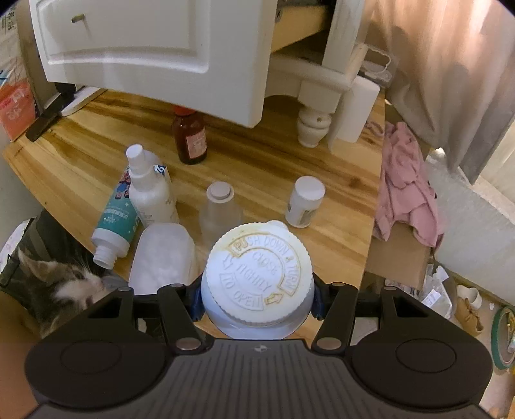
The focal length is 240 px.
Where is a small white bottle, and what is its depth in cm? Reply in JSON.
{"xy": [304, 201], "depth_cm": 24.5}
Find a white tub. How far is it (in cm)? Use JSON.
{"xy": [163, 255], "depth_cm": 17.1}
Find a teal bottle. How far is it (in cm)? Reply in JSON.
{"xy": [114, 222], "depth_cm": 22.0}
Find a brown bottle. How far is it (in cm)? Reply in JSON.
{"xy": [190, 137], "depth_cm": 28.8}
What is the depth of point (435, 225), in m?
0.47
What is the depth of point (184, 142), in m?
0.29
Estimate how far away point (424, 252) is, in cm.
49.2
